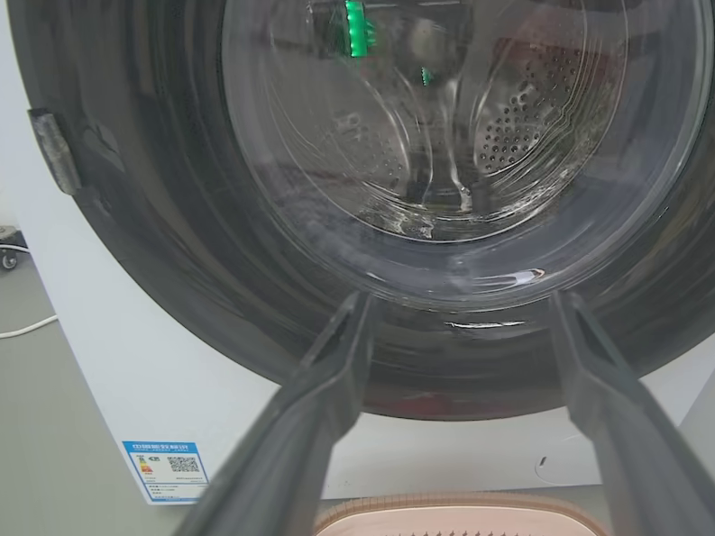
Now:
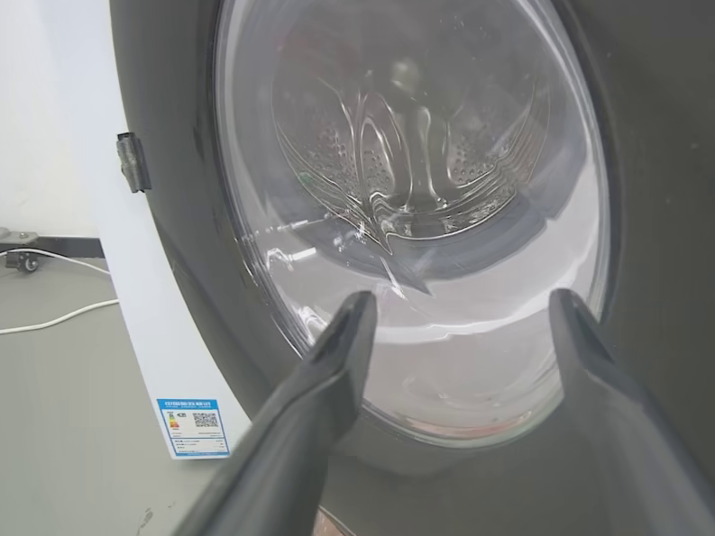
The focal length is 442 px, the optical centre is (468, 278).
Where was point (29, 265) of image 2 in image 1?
[6, 262]
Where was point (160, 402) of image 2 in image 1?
[127, 444]
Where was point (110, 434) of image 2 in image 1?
[80, 468]
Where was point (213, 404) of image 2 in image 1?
[191, 447]
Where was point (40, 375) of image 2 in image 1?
[7, 392]
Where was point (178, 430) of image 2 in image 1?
[152, 474]
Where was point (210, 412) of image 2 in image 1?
[188, 455]
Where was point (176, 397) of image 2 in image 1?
[146, 440]
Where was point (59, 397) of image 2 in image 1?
[25, 421]
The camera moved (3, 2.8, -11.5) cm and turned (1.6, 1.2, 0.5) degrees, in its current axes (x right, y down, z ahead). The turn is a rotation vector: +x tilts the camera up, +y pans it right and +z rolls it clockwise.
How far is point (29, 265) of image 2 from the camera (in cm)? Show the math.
Same point in image 1: (6, 262)
Lens distortion: too large to triangulate
Estimated depth ~ 94.7 cm
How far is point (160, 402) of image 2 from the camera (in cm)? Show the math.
Same point in image 1: (127, 444)
Lens distortion: too large to triangulate
Estimated depth ~ 53.1 cm
